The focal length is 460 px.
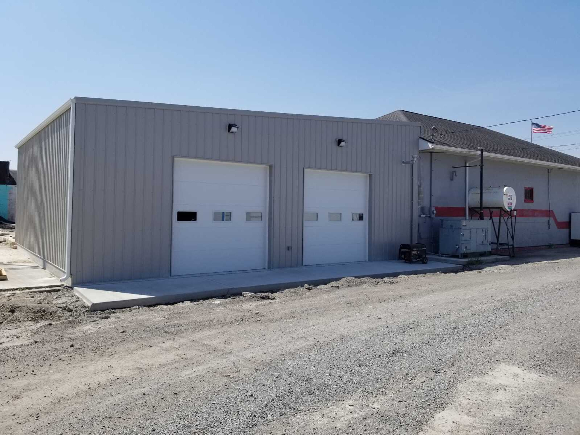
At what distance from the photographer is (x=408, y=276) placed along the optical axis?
11.7m

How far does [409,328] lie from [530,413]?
2.49m

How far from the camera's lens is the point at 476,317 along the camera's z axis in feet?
22.8

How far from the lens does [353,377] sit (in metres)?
4.55

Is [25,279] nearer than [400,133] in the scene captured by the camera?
Yes

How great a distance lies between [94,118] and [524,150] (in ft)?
61.8

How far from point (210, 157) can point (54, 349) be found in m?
6.00

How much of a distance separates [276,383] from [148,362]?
5.11ft

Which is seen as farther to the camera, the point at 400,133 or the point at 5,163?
the point at 5,163

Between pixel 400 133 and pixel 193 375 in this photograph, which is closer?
pixel 193 375

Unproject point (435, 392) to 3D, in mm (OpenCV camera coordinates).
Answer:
(1345, 1614, 4234)

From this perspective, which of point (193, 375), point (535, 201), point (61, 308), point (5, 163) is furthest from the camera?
point (5, 163)

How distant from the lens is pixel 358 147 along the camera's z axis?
1321 centimetres

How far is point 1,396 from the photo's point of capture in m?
4.13

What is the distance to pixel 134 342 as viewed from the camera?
5805 mm

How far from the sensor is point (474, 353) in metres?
5.31

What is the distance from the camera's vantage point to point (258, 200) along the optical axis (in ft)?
38.1

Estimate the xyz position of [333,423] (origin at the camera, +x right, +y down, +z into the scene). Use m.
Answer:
(0.35, 1.63, 3.63)

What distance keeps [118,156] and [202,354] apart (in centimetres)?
561

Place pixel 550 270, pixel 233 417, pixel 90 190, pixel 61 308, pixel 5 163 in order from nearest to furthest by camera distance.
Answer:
1. pixel 233 417
2. pixel 61 308
3. pixel 90 190
4. pixel 550 270
5. pixel 5 163

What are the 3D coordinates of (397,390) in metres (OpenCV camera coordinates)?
(0.99, 1.61, 4.26)

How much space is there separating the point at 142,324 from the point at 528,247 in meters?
17.7

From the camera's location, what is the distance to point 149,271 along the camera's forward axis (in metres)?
9.89
